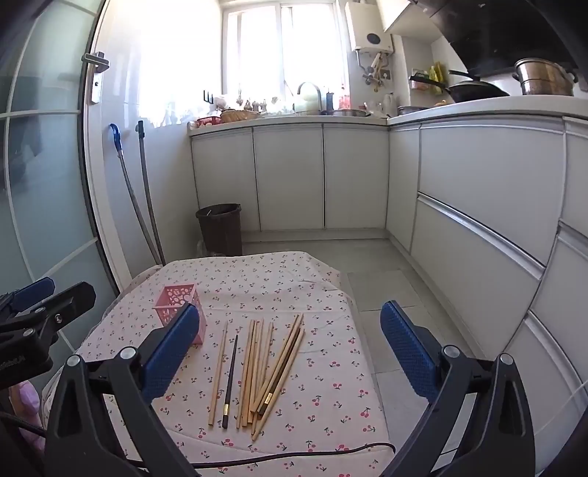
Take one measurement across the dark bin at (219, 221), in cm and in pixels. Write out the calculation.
Actual size: about 21.4 cm
Edge pixels: (201, 230), (240, 229)
Size in pixels = sqrt((240 - 201)^2 + (230 - 229)^2) = 39 px
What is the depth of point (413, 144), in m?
0.881
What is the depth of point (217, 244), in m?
1.180
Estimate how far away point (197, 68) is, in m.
1.143
